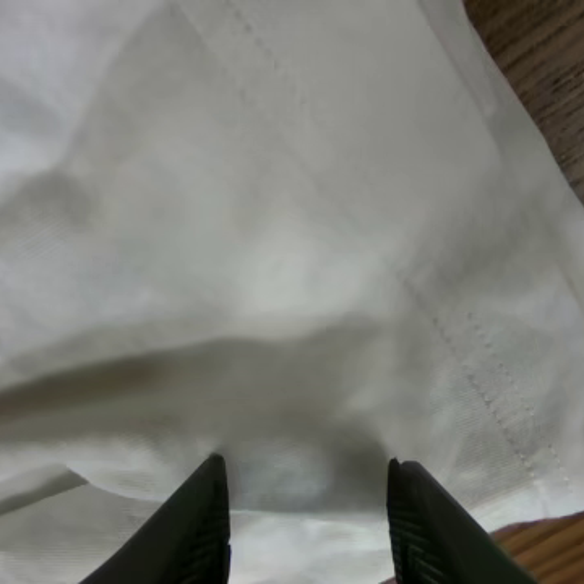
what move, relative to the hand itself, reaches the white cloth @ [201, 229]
Should be 2.4 cm left, 3.9 cm up and 2.8 cm forward.

